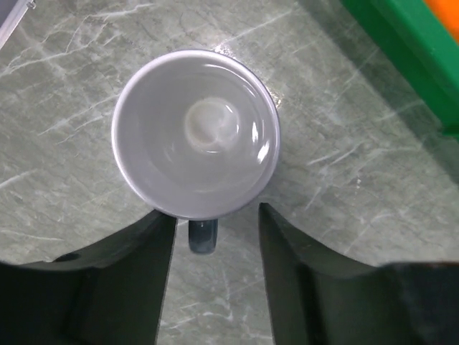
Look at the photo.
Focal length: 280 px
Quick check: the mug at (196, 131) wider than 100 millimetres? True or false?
False.
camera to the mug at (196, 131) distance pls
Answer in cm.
13.3 centimetres.
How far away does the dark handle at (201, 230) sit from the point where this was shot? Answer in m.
Depth: 0.144 metres.
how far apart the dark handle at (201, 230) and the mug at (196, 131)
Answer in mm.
50 millimetres
